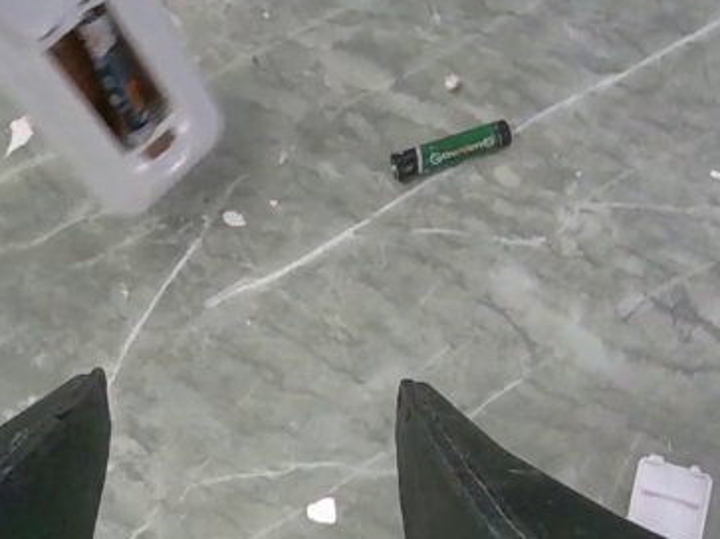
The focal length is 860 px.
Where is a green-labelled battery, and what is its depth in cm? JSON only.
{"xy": [443, 153], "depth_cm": 30.3}
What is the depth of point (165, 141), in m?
0.267
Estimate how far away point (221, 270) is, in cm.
30.7
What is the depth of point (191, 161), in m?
0.279
